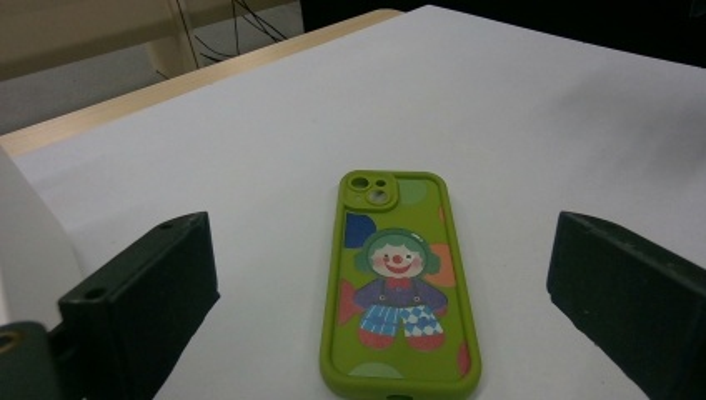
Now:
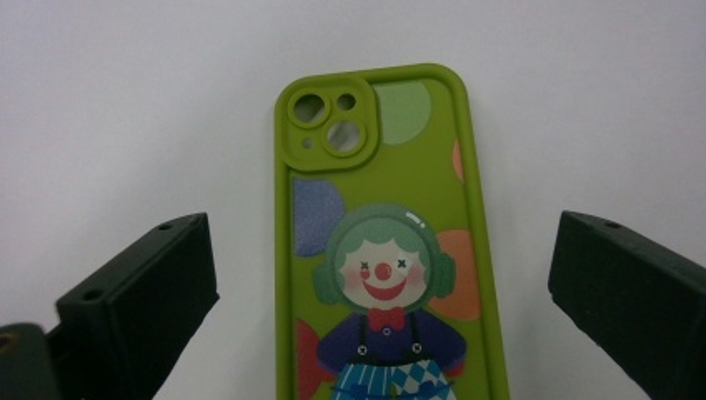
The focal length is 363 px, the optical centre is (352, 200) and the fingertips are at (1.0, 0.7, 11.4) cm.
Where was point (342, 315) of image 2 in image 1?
[370, 279]
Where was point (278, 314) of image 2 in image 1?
[330, 275]
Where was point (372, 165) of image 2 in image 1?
[393, 212]
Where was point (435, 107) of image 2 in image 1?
[429, 191]
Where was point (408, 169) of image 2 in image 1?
[414, 215]
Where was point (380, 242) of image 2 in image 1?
[396, 245]
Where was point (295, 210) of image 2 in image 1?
[346, 227]
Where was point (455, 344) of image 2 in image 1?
[440, 298]
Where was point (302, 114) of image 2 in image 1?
[355, 185]
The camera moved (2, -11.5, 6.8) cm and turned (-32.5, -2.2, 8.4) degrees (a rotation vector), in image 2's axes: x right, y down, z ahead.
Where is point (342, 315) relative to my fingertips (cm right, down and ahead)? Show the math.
In image 1: (370, 279)
Lens distortion: small
With the camera's turn undone = (370, 279) rotated by (32.5, 2.2, -8.4) degrees = (381, 62)
Disparity in y = 62 − 315 = -253 px
Pixels from centre = 62 − 200 = -138 px
Depth = (focal length × move down − pixels from centre × move ahead) / disparity = (363 × (-11.5) − (-138) × 6.8) / (-253) = (-4174.5 − (-938.4)) / (-253) = -3236.1 / (-253) = 12.8 cm
Right of the camera = (x − centre x) × depth / focal length = (342 − 352) × 12.8 / 363 = -0.4 cm
Down from the camera = (y − centre y) × depth / focal length = (315 − 200) × 12.8 / 363 = 4.1 cm
Offset = (right, down, depth) − fingertips = (-0.4, 4.1, 12.8) − (1.0, 0.7, 11.4) = (-1.4, 3.4, 1.4) cm
If I closed now, would that point be between the fingertips? no
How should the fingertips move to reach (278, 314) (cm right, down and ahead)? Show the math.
In image 1: (330, 275)
Lens distortion: small
With the camera's turn undone = (330, 275) rotated by (32.5, 2.2, -8.4) degrees = (339, 64)
Disparity in y = 64 − 314 = -250 px
Pixels from centre = 64 − 200 = -136 px
Depth = (focal length × move down − pixels from centre × move ahead) / disparity = (363 × (-11.5) − (-136) × 6.8) / (-250) = (-4174.5 − (-924.8)) / (-250) = -3249.7 / (-250) = 13.0 cm
Right of the camera = (x − centre x) × depth / focal length = (278 − 352) × 13.0 / 363 = -2.7 cm
Down from the camera = (y − centre y) × depth / focal length = (314 − 200) × 13.0 / 363 = 4.1 cm
Offset = (right, down, depth) − fingertips = (-2.7, 4.1, 13.0) − (1.0, 0.7, 11.4) = (-3.7, 3.4, 1.6) cm
If I closed now, would that point be between the fingertips? no
